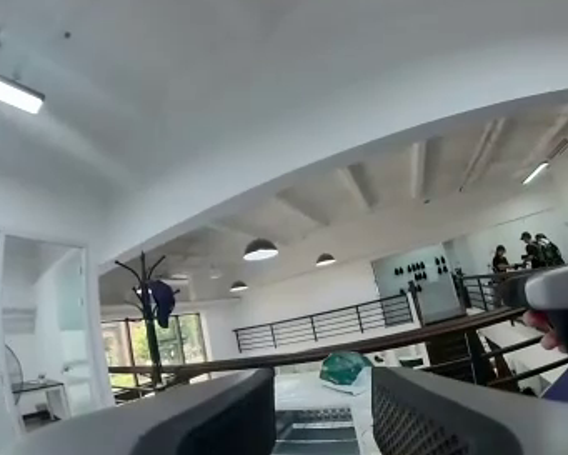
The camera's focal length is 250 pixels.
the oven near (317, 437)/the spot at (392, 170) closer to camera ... the oven near (317, 437)
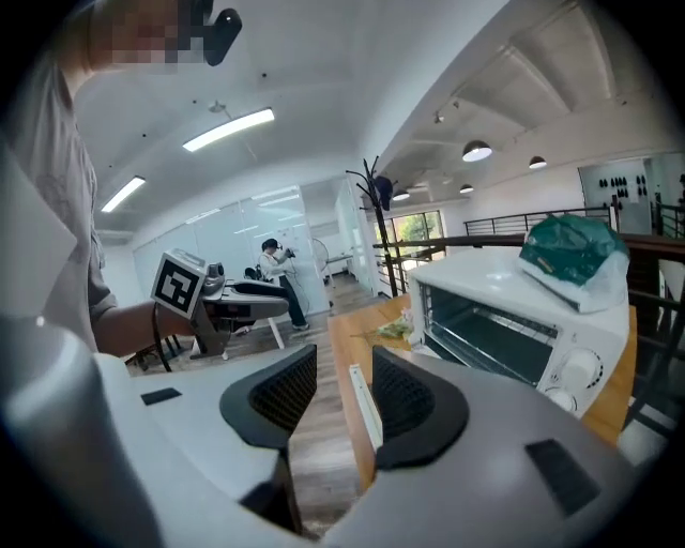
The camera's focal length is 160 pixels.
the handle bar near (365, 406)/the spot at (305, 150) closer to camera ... the handle bar near (365, 406)
